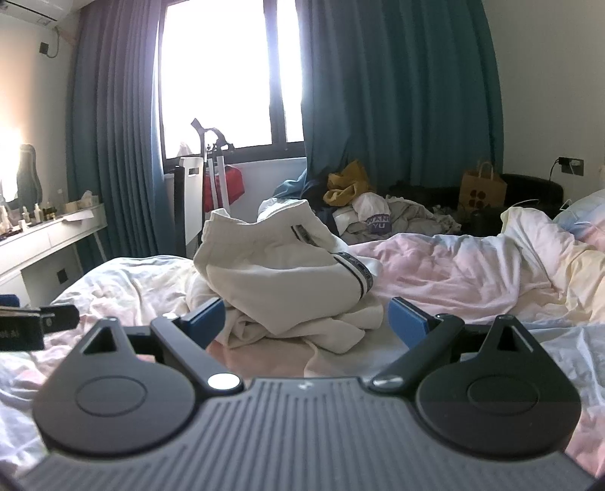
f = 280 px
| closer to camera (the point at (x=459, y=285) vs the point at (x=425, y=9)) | The point at (x=459, y=285). |
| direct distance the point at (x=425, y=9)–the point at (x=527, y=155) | 4 ft. |
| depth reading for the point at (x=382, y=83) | 5 ft. |
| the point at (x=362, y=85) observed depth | 5 ft. |
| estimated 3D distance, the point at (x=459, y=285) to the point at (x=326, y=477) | 2 ft. |
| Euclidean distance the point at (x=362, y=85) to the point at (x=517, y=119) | 4 ft. |
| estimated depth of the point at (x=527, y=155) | 5 ft. |
